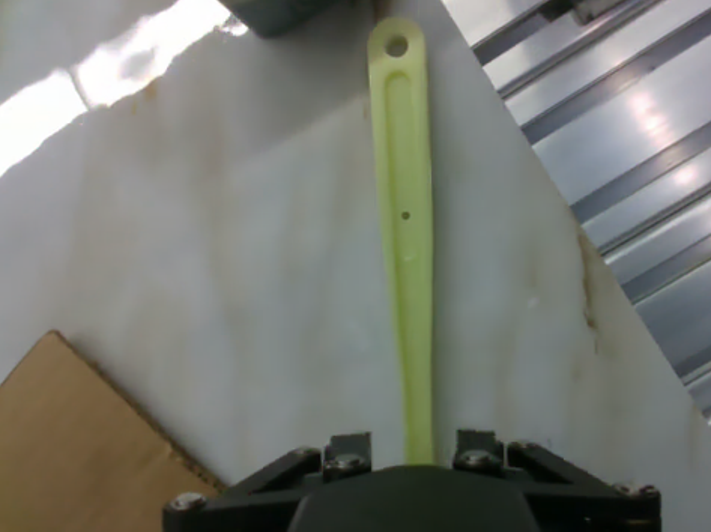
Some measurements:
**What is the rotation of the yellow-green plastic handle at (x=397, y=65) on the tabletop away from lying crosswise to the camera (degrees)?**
~86°

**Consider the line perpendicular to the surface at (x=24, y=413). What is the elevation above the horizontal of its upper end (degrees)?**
~90°

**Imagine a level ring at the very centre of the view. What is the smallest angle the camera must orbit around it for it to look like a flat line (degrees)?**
~80°

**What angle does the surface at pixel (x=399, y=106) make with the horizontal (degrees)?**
~2°

